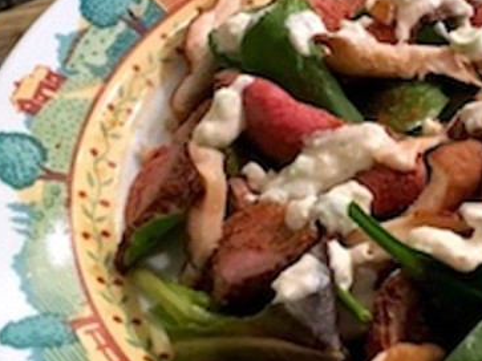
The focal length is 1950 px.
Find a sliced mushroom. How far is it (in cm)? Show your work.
Pixel: (395, 60)
Edge pixels: (318, 39), (476, 71)
Size in pixels = √((476 − 318)² + (71 − 39)²) = 161 px
Actual size ≈ 4.4 cm
Depth = focal length × actual size / size in pixels = 1950 × 4.4 / 161 = 53.3 cm
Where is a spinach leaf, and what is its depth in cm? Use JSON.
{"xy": [465, 286], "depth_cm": 48.5}
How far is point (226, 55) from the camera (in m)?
0.55
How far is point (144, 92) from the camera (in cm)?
55.3
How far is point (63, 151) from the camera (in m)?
0.53
